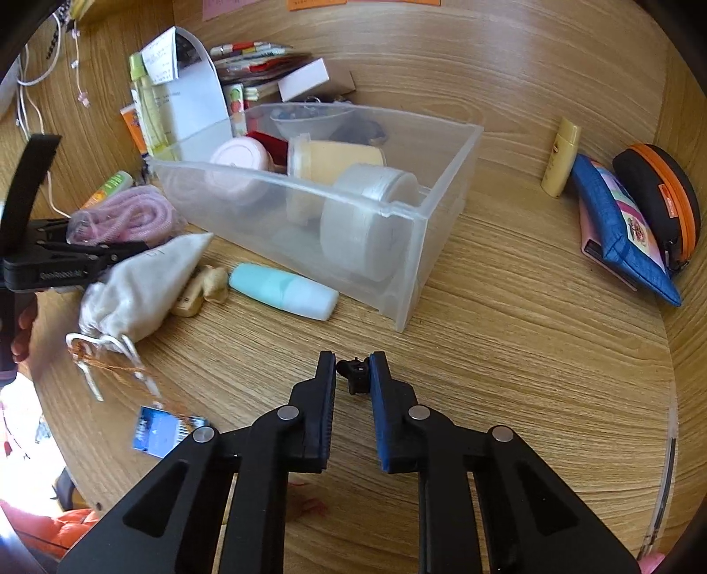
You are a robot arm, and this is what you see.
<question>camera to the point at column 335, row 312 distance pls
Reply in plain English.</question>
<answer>The camera is 16.2 cm from the point at column 335, row 312.</answer>
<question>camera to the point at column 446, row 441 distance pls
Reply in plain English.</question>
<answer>The camera is 6.4 cm from the point at column 446, row 441.</answer>
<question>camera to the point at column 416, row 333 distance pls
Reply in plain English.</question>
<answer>The camera is 15.1 cm from the point at column 416, row 333.</answer>
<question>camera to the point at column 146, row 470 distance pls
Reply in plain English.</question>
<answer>The camera is 9.4 cm from the point at column 146, row 470.</answer>
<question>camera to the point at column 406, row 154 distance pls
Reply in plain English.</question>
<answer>The camera is 23.0 cm from the point at column 406, row 154.</answer>
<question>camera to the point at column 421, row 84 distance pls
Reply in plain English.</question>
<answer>The camera is 26.5 cm from the point at column 421, row 84.</answer>
